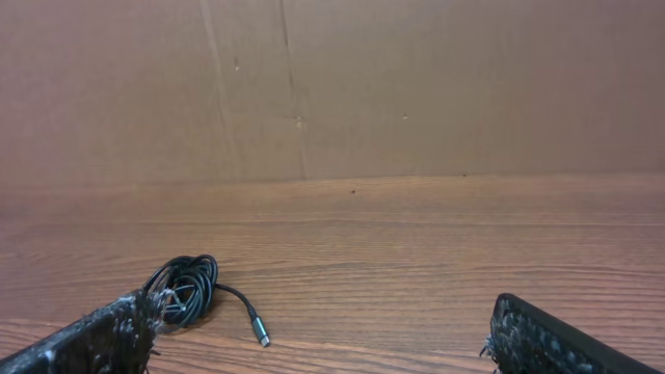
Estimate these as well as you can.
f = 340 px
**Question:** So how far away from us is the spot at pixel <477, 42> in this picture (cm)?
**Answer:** The camera is 51.4 cm from the spot at pixel <477, 42>.

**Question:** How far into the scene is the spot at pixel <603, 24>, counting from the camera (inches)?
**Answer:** About 18.8 in.

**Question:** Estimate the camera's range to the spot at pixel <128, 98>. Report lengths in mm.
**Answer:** I'd say 659 mm.

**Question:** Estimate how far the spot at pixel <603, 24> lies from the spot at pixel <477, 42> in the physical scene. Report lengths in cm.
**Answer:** Around 16.8 cm, point to point.

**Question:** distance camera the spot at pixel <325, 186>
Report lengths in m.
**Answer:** It's about 0.621 m away.

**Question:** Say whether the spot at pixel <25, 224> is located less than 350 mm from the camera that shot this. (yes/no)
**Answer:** No

